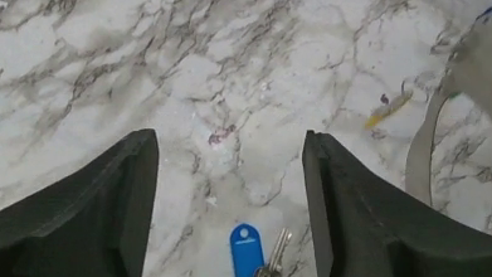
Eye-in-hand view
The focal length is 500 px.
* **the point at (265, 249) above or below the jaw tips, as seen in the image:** below
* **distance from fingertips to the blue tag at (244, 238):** 22.2 cm
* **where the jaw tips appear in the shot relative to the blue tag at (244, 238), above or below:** above
